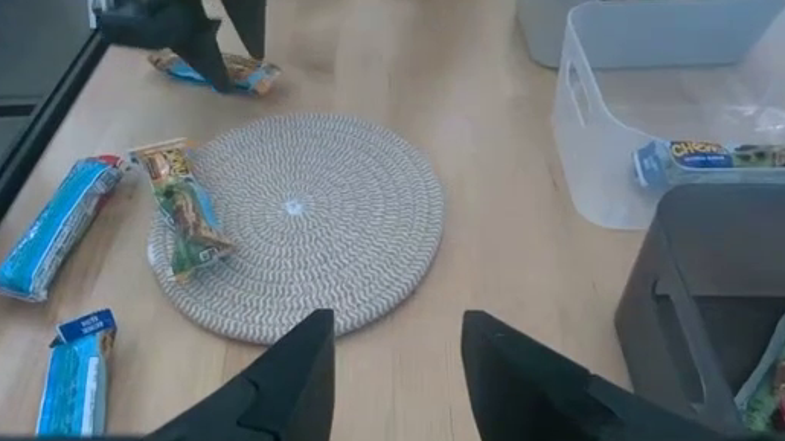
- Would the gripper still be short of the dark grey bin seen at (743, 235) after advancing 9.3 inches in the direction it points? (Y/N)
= N
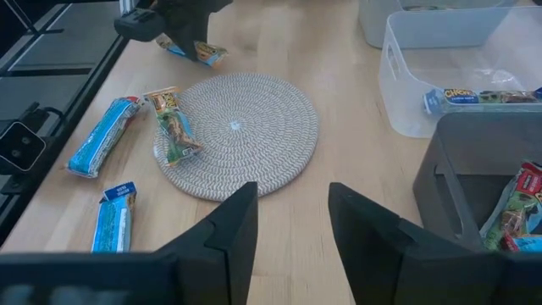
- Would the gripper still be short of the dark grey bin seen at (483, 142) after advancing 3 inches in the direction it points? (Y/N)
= Y
